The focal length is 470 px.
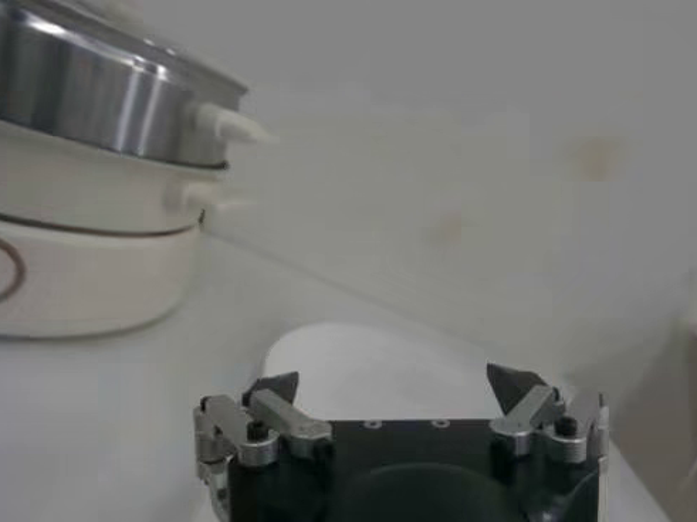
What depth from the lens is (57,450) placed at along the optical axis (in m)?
0.265

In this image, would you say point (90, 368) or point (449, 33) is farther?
point (449, 33)

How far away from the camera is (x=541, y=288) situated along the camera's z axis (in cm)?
69.0

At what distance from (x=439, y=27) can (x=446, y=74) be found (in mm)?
63

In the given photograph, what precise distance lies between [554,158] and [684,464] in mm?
544

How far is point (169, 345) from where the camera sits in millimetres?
406

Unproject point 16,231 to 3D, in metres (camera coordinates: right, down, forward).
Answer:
(-0.210, -0.018, 0.306)

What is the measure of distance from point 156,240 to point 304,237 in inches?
13.85

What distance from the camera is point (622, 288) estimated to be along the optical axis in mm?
677

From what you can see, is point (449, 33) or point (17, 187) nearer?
point (17, 187)

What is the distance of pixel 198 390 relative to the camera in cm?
35.8

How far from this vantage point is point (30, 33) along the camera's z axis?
0.272 m

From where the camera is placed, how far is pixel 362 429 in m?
0.162

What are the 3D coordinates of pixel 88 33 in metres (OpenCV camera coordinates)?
(-0.155, -0.136, 0.289)

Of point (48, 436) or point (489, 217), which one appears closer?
point (48, 436)

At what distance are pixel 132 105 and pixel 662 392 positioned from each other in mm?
802

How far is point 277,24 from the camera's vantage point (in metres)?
0.683

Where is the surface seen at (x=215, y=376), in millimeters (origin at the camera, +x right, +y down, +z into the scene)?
(-108, 94, 384)

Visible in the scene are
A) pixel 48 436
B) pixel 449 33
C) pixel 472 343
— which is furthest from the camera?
pixel 472 343

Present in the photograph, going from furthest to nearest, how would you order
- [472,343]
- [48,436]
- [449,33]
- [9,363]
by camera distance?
[472,343] > [449,33] > [9,363] > [48,436]

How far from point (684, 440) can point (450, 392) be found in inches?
19.75

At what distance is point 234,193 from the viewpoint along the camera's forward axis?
1.328ft

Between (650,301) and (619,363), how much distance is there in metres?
0.108
